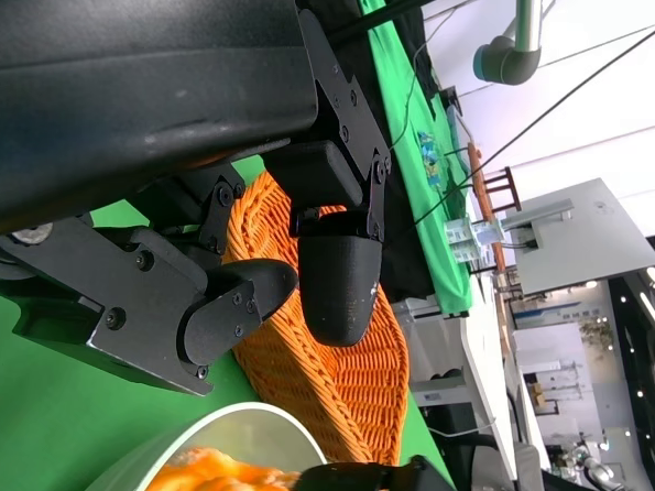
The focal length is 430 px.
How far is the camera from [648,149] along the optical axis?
178.9 centimetres

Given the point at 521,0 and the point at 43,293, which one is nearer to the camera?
the point at 43,293

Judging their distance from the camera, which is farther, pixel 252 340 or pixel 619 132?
pixel 619 132

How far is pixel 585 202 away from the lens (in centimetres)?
143.1

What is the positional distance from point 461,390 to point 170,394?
112.2cm

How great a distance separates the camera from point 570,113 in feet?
5.710

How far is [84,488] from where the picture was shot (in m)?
0.237

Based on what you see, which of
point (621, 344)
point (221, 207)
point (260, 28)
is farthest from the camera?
point (621, 344)

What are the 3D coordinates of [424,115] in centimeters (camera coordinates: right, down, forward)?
(23.4, -31.6, 104.3)

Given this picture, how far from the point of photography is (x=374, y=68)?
797 mm

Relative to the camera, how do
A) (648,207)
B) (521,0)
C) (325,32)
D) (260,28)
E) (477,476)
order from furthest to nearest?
(648,207) → (477,476) → (521,0) → (325,32) → (260,28)

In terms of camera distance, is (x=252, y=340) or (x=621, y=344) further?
(x=621, y=344)

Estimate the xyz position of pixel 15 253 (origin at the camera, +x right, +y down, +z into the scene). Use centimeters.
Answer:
(-4.2, 0.1, 5.7)

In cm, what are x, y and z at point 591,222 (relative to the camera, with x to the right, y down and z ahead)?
(82.1, -7.0, 133.0)

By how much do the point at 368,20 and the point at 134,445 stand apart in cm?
71.6

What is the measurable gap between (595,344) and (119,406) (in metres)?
5.564

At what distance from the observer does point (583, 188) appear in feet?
4.888

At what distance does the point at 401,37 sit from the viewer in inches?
40.16

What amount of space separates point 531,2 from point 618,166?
3.561ft

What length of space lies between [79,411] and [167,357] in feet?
0.699

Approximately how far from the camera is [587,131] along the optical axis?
1.775 metres

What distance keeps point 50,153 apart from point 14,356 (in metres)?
0.233

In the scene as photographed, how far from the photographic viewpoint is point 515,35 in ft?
4.008
